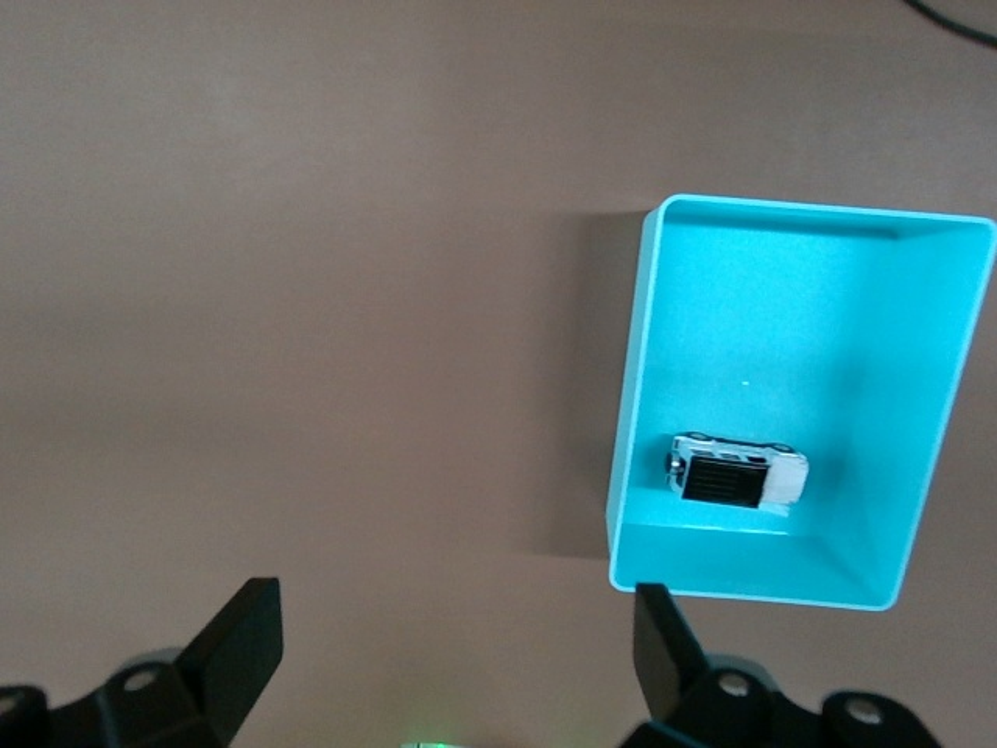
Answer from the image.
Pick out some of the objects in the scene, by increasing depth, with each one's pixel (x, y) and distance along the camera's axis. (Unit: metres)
white toy car: [700, 466]; 0.526 m
blue plastic bin: [843, 335]; 0.543 m

